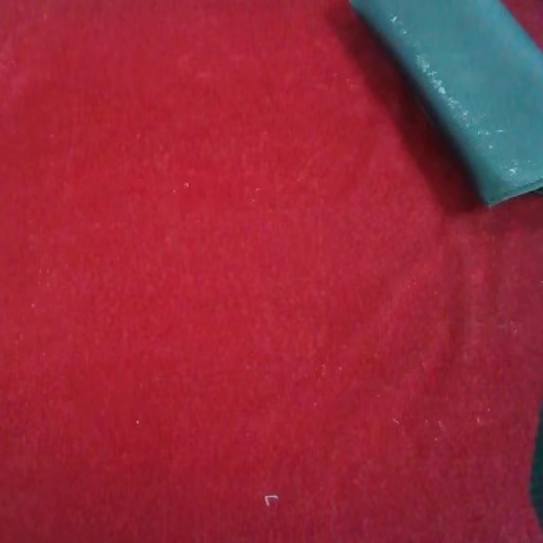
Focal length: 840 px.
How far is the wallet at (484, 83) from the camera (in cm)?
45.0
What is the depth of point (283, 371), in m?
0.387
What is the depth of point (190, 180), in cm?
44.8
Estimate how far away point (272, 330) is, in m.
0.399
